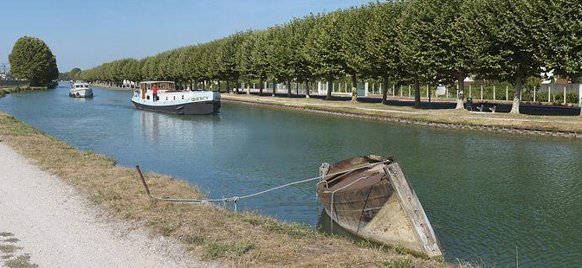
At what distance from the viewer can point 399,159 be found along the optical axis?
2683 centimetres

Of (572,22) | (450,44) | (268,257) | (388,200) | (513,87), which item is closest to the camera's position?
(268,257)

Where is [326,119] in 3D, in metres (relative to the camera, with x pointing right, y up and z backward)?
(3.39, 1.35, -51.75)

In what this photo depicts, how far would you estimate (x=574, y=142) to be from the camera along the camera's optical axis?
110 ft

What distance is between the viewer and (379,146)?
105ft

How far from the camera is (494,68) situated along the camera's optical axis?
42444mm

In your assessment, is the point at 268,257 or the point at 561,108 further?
the point at 561,108

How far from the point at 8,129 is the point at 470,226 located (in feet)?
86.3

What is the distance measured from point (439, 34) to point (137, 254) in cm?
4191

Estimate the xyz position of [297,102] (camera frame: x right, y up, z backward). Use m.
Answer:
(0.85, 4.17, -71.98)

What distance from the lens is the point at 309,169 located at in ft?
77.1

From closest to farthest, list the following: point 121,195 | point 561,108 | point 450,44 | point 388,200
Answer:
point 388,200
point 121,195
point 450,44
point 561,108

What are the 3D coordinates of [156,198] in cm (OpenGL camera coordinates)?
(-337, -161, -1354)

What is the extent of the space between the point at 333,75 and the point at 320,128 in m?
25.4

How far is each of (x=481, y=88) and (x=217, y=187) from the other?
2481 inches

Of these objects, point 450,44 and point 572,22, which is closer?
point 572,22

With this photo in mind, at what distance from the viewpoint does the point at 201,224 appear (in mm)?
11386

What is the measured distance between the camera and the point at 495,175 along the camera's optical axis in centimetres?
2277

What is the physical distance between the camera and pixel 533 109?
2084 inches

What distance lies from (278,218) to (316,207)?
1.87m

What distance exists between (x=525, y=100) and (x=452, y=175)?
162 ft

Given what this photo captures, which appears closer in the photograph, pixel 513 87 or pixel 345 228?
pixel 345 228

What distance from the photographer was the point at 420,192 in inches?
745
